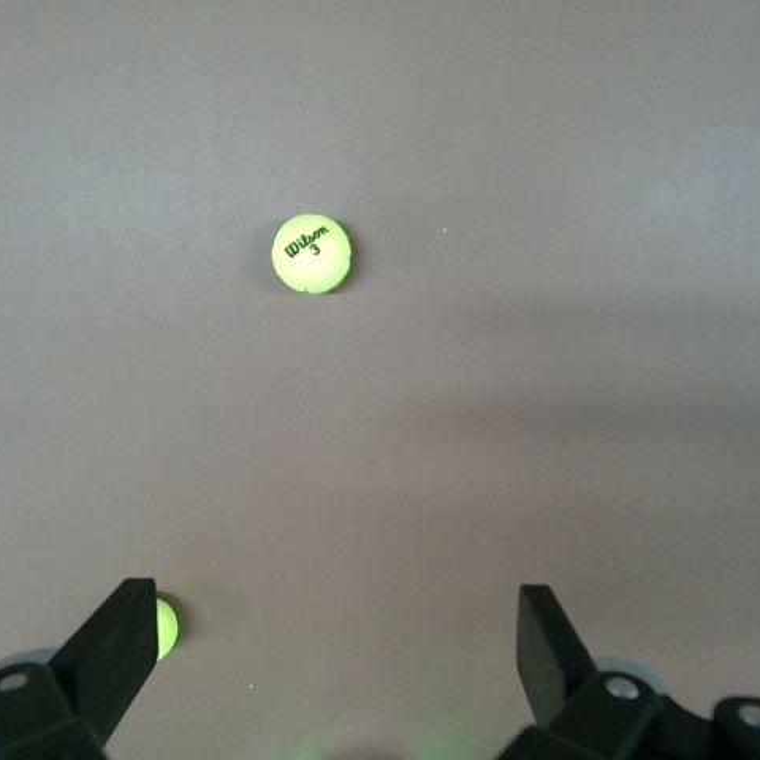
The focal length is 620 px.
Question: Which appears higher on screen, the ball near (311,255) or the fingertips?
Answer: the ball near (311,255)

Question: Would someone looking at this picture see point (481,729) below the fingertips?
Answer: yes

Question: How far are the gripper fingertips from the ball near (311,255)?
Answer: roughly 39.4 cm

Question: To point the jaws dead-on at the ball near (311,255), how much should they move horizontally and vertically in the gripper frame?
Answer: left 4.6 cm / up 14.1 cm

